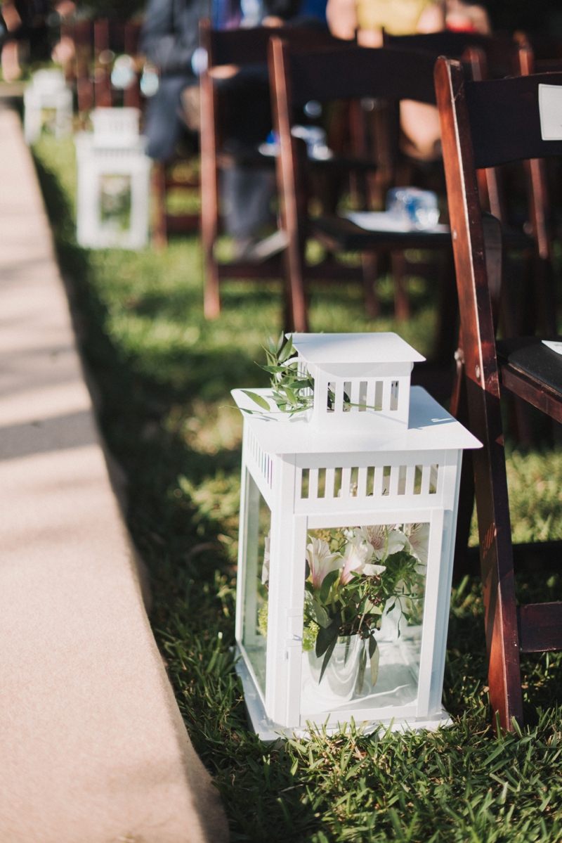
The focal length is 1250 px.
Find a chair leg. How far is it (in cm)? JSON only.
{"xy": [497, 557], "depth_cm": 143.9}
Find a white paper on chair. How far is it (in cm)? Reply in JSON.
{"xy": [387, 223], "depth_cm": 242.8}
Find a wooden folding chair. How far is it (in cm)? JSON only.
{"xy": [218, 131], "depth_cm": 308.8}
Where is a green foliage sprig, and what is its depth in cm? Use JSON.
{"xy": [284, 380], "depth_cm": 142.9}
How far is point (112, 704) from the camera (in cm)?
135.4
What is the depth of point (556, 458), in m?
2.245
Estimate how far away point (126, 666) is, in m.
1.410
